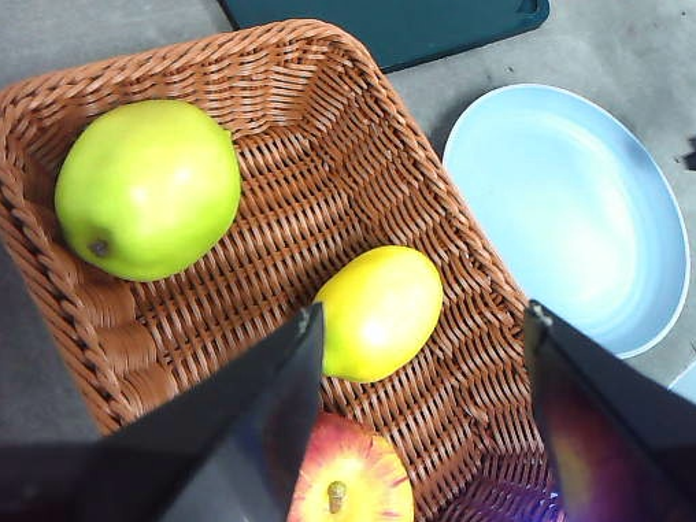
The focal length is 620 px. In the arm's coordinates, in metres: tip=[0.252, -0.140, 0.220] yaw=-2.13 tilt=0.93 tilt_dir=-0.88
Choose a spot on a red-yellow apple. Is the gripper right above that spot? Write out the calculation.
Red-yellow apple: pixel (351, 484)
Spot straight below the gripper: (258, 449)
Offset right in the image ≈ 0.025 m
Offset up in the image ≈ -0.021 m
Image right, in the arm's axes = (cos(yaw), sin(yaw)) = (cos(-2.13), sin(-2.13)) = (-0.531, -0.848)
Image up, in the arm's axes = (-sin(yaw), cos(yaw)) = (0.848, -0.531)
Move = offset right × image right + offset up × image up = 0.025 × (-0.531, -0.848) + (-0.021) × (0.848, -0.531) = (-0.031, -0.010) m
New position = tip + move = (0.252, -0.140) + (-0.031, -0.010) = (0.221, -0.150) m
Length of the move = √((-0.031)² + (-0.010)²) = 0.033 m
Lined up (within 0.02 m)? 0.033 ≥ 0.02, so no
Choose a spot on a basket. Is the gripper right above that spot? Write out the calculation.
Basket: pixel (430, 197)
Spot straight below the gripper: (258, 449)
Offset right in the image ≈ 0.068 m
Offset up in the image ≈ 0.123 m
Image right, in the arm's axes = (cos(yaw), sin(yaw)) = (cos(-2.13), sin(-2.13)) = (-0.531, -0.848)
Image up, in the arm's axes = (-sin(yaw), cos(yaw)) = (0.848, -0.531)
Move = offset right × image right + offset up × image up = 0.068 × (-0.531, -0.848) + 0.123 × (0.848, -0.531) = (0.068, -0.123) m
New position = tip + move = (0.252, -0.140) + (0.068, -0.123) = (0.320, -0.263) m
Length of the move = √(0.068² + (-0.123)²) = 0.141 m
Lined up (within 0.02 m)? 0.141 ≥ 0.02, so no
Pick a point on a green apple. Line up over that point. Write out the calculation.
Green apple: pixel (147, 188)
Spot straight below the gripper: (258, 449)
Offset right in the image ≈ -0.068 m
Offset up in the image ≈ 0.085 m
Image right, in the arm's axes = (cos(yaw), sin(yaw)) = (cos(-2.13), sin(-2.13)) = (-0.531, -0.848)
Image up, in the arm's axes = (-sin(yaw), cos(yaw)) = (0.848, -0.531)
Move = offset right × image right + offset up × image up = -0.068 × (-0.531, -0.848) + 0.085 × (0.848, -0.531) = (0.108, 0.013) m
New position = tip + move = (0.252, -0.140) + (0.108, 0.013) = (0.360, -0.127) m
Length of the move = √(0.108² + 0.013²) = 0.109 m
Lined up before the move (within 0.02 m)? 0.109 ≥ 0.02, so no
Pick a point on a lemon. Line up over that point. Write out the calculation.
Lemon: pixel (377, 313)
Spot straight below the gripper: (258, 449)
Offset right in the image ≈ 0.036 m
Offset up in the image ≈ 0.051 m
Image right, in the arm's axes = (cos(yaw), sin(yaw)) = (cos(-2.13), sin(-2.13)) = (-0.531, -0.848)
Image up, in the arm's axes = (-sin(yaw), cos(yaw)) = (0.848, -0.531)
Move = offset right × image right + offset up × image up = 0.036 × (-0.531, -0.848) + 0.051 × (0.848, -0.531) = (0.024, -0.058) m
New position = tip + move = (0.252, -0.140) + (0.024, -0.058) = (0.276, -0.198) m
Length of the move = √(0.024² + (-0.058)²) = 0.063 m
Lined up before the move (within 0.02 m)? 0.063 ≥ 0.02, so no
